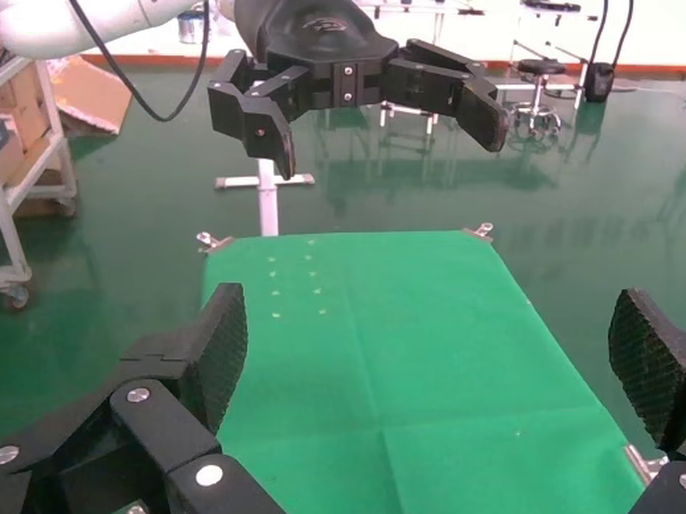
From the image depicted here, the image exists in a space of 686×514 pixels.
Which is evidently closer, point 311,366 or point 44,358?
point 311,366

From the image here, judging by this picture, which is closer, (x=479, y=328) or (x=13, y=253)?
(x=479, y=328)

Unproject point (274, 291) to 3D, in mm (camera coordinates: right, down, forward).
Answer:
(-123, 63, 1065)

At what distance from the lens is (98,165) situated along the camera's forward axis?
2812 millimetres

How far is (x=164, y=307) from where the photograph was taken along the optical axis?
6.164ft

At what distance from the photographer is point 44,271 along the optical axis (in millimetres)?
2075

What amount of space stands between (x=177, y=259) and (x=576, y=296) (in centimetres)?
139.9

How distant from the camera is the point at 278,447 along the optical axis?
0.783 metres

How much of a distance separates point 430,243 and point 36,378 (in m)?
1.154

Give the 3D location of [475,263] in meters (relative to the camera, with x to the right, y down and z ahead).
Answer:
(0.268, 0.013, 1.145)

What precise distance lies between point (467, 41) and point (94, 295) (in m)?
2.813

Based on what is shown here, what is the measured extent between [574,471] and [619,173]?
2.298m

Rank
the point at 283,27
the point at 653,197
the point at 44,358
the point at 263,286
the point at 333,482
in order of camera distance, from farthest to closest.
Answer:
the point at 653,197
the point at 44,358
the point at 263,286
the point at 333,482
the point at 283,27

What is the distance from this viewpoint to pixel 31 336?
5.858ft

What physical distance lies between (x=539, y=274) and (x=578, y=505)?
1.396 m

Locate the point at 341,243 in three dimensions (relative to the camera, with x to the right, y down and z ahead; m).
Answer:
(0.000, -0.027, 1.204)

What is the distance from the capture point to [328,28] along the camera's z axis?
0.329 m

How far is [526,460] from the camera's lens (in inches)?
29.43

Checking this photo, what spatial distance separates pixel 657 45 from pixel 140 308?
378.1cm

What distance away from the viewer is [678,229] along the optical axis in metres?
2.234

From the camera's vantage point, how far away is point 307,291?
3.497ft

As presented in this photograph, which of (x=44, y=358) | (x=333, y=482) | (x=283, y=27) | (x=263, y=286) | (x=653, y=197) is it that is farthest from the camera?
(x=653, y=197)

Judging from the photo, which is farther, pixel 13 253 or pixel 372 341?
pixel 13 253
